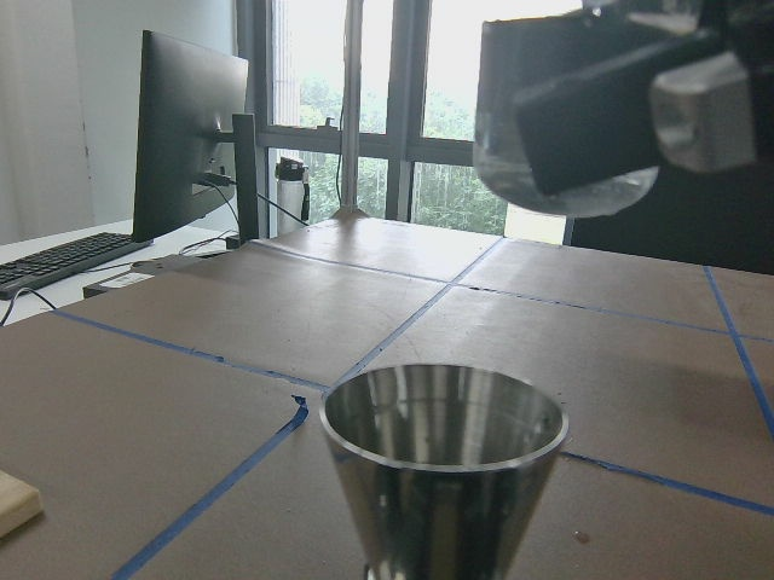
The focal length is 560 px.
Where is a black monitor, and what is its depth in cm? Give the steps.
Location: (191, 85)
Edge pixels: (195, 218), (197, 45)
Span in pixels = √((197 - 195)² + (218 - 45)²) = 173 px
Real span ≈ 31.1 cm
Depth = focal length · real span / span in pixels = 560 · 31.1 / 173 = 100.7 cm
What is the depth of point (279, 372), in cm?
58.3
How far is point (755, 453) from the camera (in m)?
0.489
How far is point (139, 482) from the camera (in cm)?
40.7
